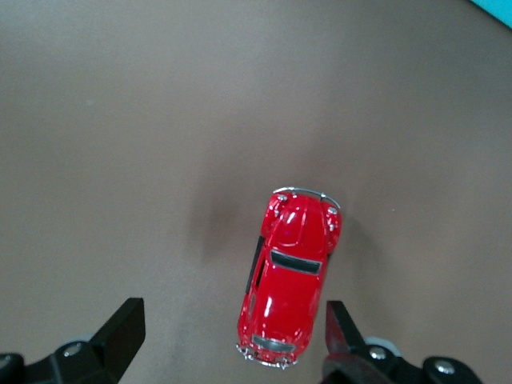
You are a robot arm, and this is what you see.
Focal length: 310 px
In the photo, the toy at (292, 276) is found to the right of the gripper.
In my own camera frame, to point at the toy at (292, 276) I have to go up.
